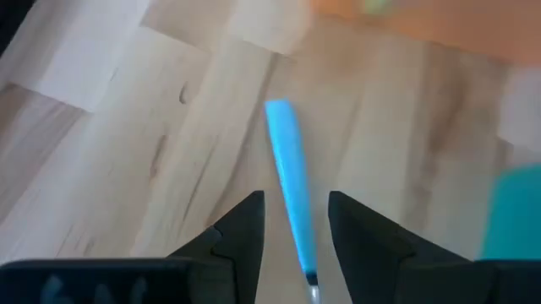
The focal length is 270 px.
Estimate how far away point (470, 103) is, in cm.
16.8
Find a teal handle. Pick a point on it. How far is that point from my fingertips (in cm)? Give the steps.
Where the fingertips would meet: at (298, 202), depth ≈ 11.0 cm
Teal handle: at (291, 210), depth ≈ 13.7 cm
Ahead = object depth − fingertip depth = 13.7 − 11.0 = 2.7 cm
Right of the fingertips ≈ -0.1 cm
Down from the fingertips ≈ 0.9 cm
Distance = √(ahead² + right² + down²) = √(2.7² + (-0.1)² + 0.9²) = 2.8 cm
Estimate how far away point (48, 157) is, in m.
0.133
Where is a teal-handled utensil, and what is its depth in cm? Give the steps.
Position in the image: (286, 169)
Edges: (277, 100), (318, 283)
Size in the image = √((318 − 277)² + (283 − 100)²) = 188 px
Real size ≈ 9.9 cm
Distance = focal length × real size / size in the image = 270 × 9.9 / 188 = 14.2 cm
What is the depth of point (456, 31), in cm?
17.4
